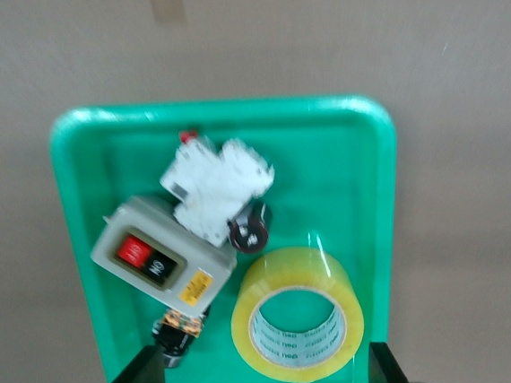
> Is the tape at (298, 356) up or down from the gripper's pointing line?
To aim directly at the tape at (298, 356), the end effector must shift, in its own frame, down.
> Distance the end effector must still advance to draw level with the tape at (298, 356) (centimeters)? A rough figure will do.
About 15 centimeters, forward only.
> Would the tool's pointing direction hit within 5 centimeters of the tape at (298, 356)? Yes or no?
no
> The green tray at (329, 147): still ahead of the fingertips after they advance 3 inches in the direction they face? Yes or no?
yes
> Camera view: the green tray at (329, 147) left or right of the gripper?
Right, I think.
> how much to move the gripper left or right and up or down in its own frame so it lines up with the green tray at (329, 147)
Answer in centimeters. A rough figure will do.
Move the gripper 4 centimeters to the right and 11 centimeters up.
